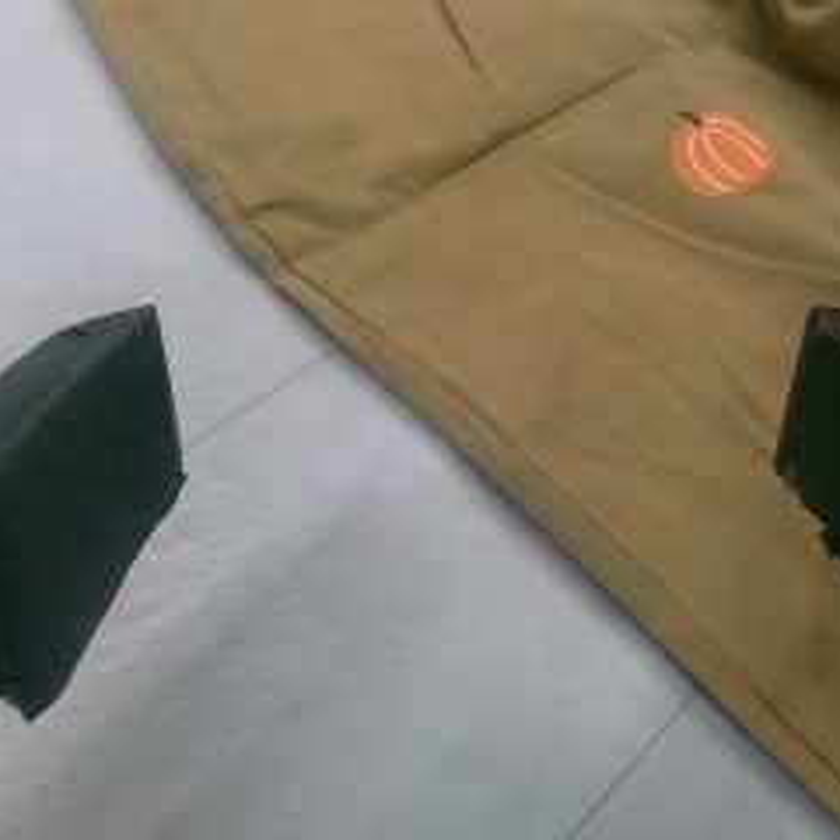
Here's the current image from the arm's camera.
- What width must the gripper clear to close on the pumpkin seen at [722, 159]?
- 2.4 cm.
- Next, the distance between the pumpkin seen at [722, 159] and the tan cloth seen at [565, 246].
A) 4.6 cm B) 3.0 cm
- A
